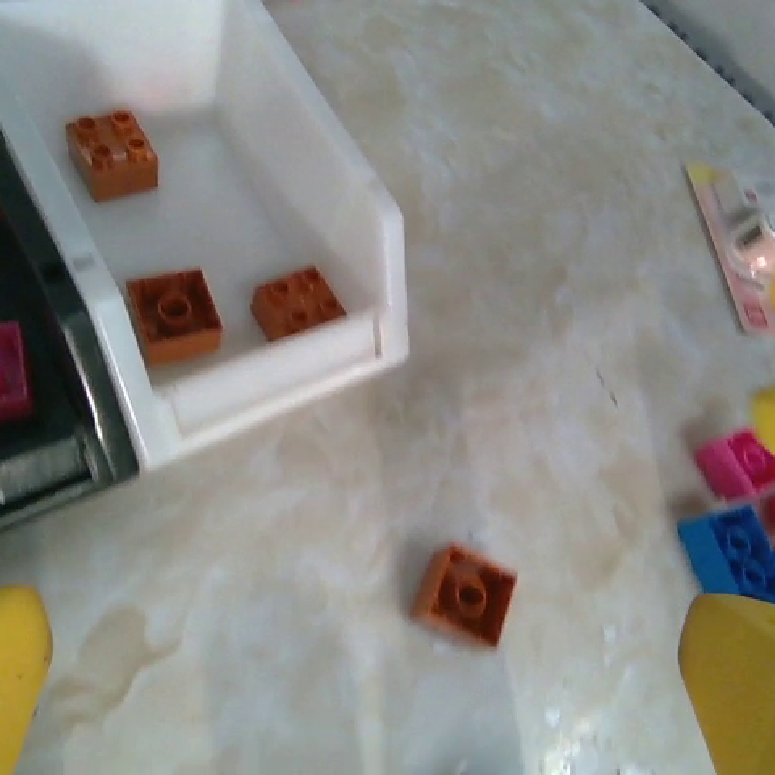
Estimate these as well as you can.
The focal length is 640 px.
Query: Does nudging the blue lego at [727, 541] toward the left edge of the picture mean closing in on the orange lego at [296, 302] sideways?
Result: yes
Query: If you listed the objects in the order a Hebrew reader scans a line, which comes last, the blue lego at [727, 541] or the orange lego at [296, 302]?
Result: the orange lego
